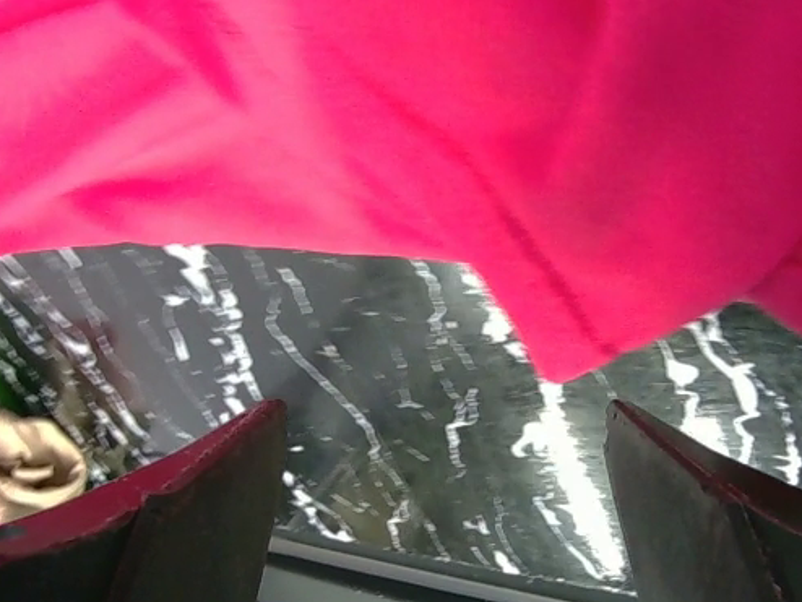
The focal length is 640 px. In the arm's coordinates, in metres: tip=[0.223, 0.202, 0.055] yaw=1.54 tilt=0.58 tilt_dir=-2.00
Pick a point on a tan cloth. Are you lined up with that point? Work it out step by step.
Tan cloth: at (30, 469)
Where the gripper would land: (528, 315)
Error right in the picture: about -0.367 m
Error up in the picture: about -0.249 m
Picture right, in the arm's axes = (cos(yaw), sin(yaw)) = (cos(1.54), sin(1.54)) = (0.031, 1.000)
Picture up, in the arm's axes = (-sin(yaw), cos(yaw)) = (-1.000, 0.031)
Move = error right * picture right + error up * picture up = -0.367 * (0.031, 1.000) + (-0.249) * (-1.000, 0.031) = (0.238, -0.375) m
Target = tip + move = (0.223, 0.202) + (0.238, -0.375) = (0.461, -0.173) m
Distance to move = sqrt(0.238^2 + (-0.375)^2) = 0.444 m
Lined up (within 0.02 m)? 0.444 >= 0.02, so no
